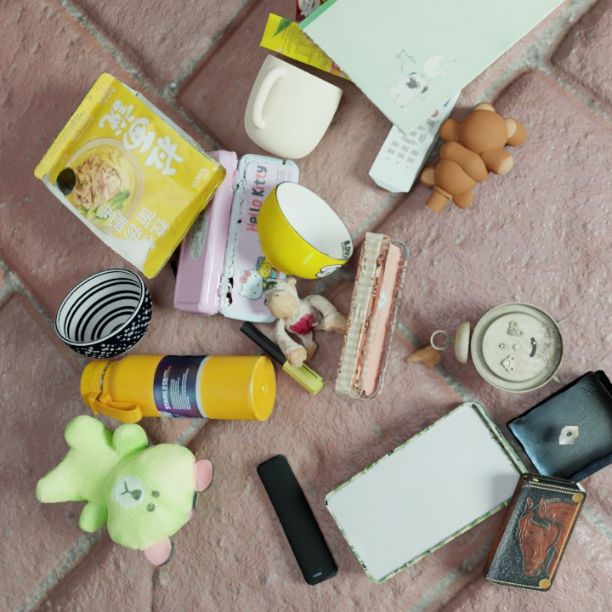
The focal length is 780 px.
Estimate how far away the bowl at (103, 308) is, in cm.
97.3
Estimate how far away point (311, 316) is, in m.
0.858
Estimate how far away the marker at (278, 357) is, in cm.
92.9
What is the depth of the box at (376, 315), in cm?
87.1
